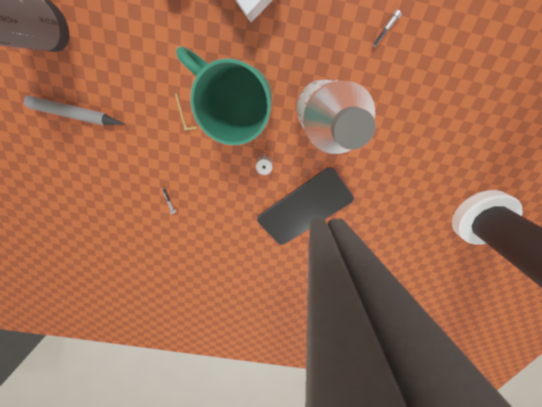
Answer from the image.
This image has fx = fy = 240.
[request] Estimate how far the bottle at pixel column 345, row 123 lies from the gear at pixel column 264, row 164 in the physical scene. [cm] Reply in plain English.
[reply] I get 17.1 centimeters.
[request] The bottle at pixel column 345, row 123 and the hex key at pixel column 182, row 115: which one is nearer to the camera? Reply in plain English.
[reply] The bottle, by the look of it.
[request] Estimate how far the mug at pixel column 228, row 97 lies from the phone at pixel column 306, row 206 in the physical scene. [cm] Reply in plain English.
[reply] approx 19.3 centimeters
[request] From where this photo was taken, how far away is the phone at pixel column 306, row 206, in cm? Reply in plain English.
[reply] The phone at pixel column 306, row 206 sits about 37.9 centimeters away.
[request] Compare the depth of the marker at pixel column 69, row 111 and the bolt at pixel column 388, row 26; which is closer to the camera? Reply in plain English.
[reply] I'd say the bolt.
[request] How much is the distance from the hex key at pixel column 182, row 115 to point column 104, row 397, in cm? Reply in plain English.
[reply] I'd say 262.0 centimeters.
